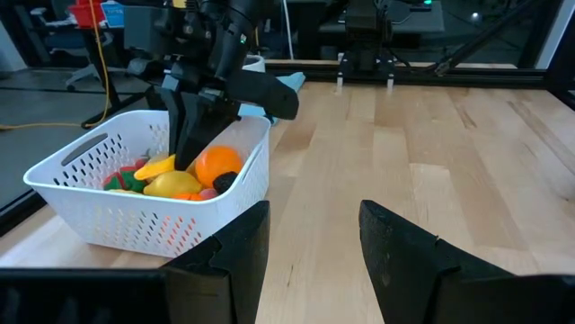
Looking through the camera, the tub at (107, 211) is about 237 mm away.
Relative to the jaws, the side-to-side position of the tub at (107, 211) is 161 mm left.
